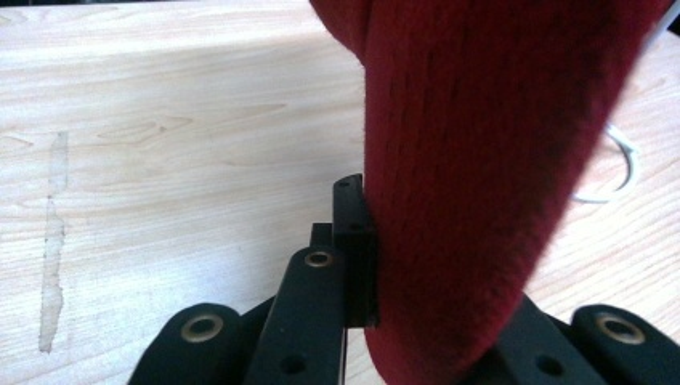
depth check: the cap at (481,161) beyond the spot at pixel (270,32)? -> no
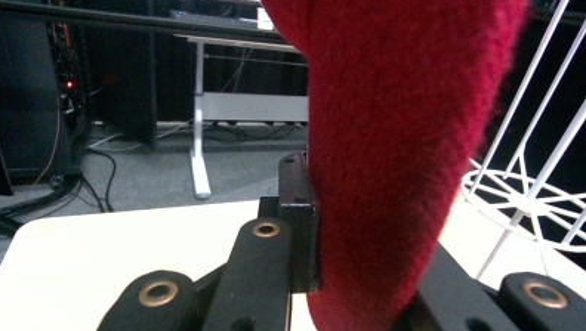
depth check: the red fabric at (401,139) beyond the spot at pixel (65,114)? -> no
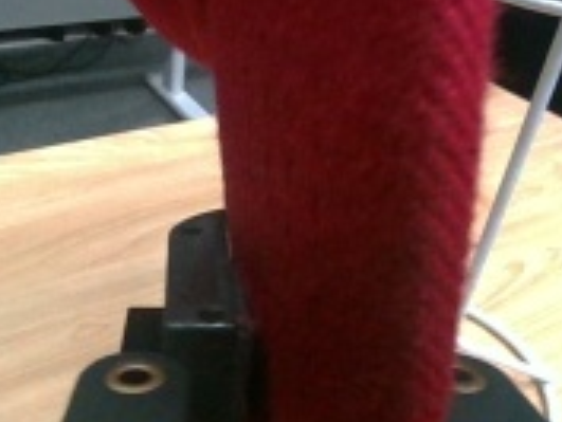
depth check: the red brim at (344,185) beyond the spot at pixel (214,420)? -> no
